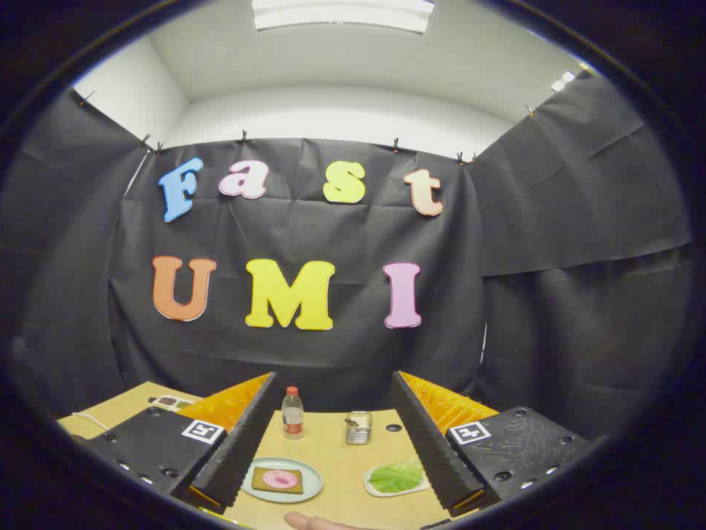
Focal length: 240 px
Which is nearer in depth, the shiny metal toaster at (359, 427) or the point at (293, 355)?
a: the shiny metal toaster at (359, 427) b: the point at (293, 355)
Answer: a
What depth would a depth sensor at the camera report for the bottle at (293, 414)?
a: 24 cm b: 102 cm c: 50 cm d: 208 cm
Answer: c
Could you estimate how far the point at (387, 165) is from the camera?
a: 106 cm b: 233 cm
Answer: a
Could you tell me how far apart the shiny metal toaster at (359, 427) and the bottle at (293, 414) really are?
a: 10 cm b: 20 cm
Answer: b
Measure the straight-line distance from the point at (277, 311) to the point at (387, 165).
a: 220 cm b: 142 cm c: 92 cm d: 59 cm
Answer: c
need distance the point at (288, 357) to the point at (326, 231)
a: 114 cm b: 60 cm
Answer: b
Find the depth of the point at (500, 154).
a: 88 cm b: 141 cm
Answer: a
